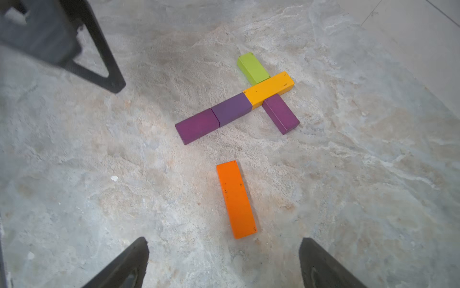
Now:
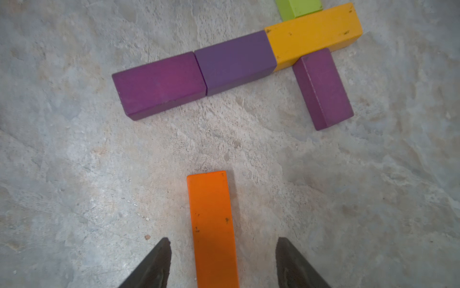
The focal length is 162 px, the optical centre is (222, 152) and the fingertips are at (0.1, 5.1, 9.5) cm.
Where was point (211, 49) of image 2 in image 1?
[218, 105]
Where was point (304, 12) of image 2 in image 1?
[261, 80]
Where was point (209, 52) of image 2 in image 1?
[218, 107]
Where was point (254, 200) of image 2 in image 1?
[255, 177]
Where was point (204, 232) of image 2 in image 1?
[229, 192]
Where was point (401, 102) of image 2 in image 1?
[331, 111]
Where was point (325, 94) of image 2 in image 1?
[281, 115]
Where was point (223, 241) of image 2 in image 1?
[241, 196]
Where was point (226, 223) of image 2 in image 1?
[240, 186]
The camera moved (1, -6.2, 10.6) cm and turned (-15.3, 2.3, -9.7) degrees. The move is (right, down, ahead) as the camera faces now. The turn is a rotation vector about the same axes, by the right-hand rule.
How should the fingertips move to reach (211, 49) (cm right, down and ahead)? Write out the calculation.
Same point in image 1: (218, 105)
Lens distortion: small, but non-square pixels can throw off triangulation
Depth by eye: about 12.7 cm
Right of the camera: about -0.9 cm
Down from the camera: about -7.6 cm
From the fingertips = (right, down, depth) - fingertips = (-0.9, -7.6, 12.7) - (0.1, 5.1, 9.5) = (-1.0, -12.7, 3.2) cm
Would closing now pinch that exact spot? no
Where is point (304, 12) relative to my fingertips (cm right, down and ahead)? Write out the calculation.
Same point in image 1: (261, 80)
Lens distortion: small, but non-square pixels can throw off triangulation
Depth by eye: about 14.8 cm
Right of the camera: about 7.5 cm
Down from the camera: about -12.0 cm
From the fingertips = (right, down, depth) - fingertips = (7.5, -12.0, 14.8) - (0.1, 5.1, 9.5) = (7.4, -17.1, 5.3) cm
Would closing now pinch that exact spot? no
